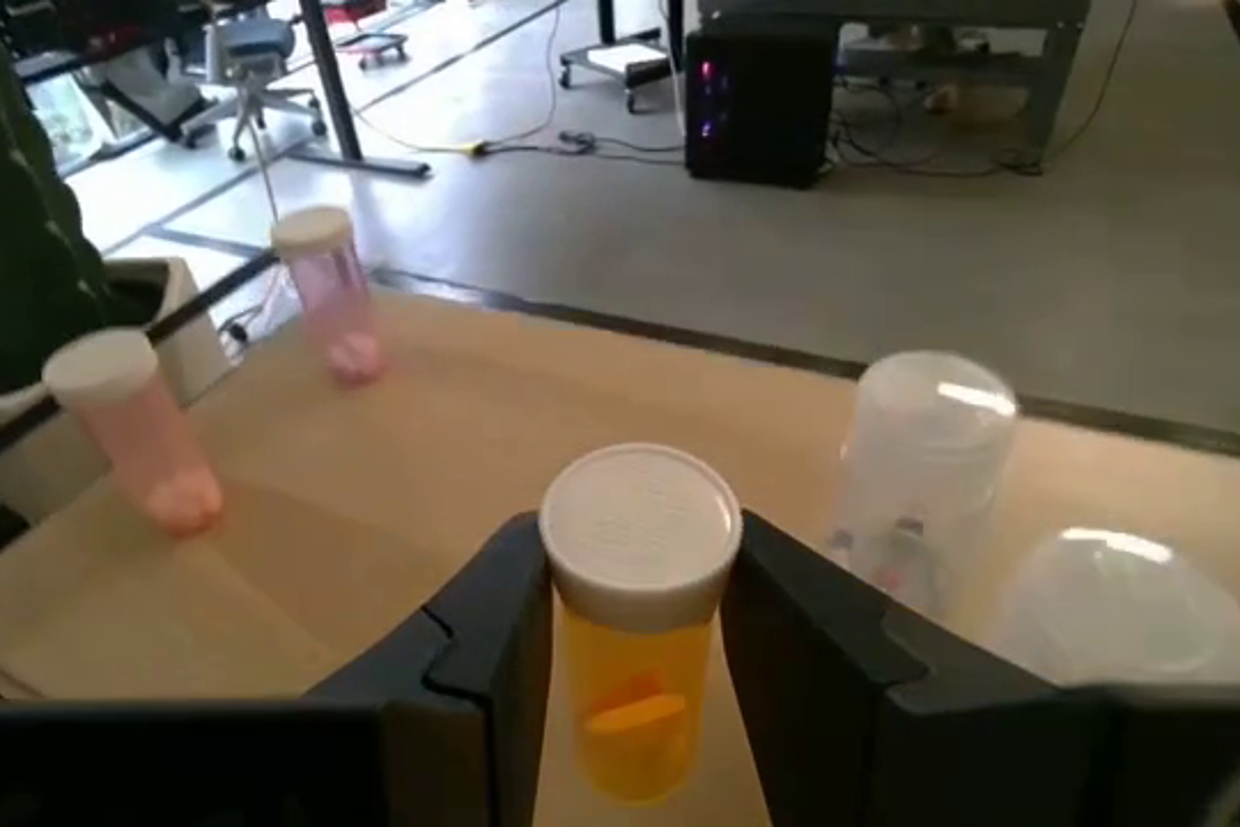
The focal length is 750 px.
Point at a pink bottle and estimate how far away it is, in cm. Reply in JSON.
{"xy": [104, 380], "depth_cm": 19.2}
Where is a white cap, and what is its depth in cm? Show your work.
Position in the image: (639, 508)
Opposite edges: (543, 537), (738, 537)
Apparent span = 738 - 543 = 195 px
True span ~ 2.4 cm
Distance from the camera = focal length * true span / apparent span = 750 * 2.4 / 195 = 9.2 cm
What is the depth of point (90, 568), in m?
0.220
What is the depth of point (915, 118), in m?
2.975
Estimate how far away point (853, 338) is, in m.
1.955
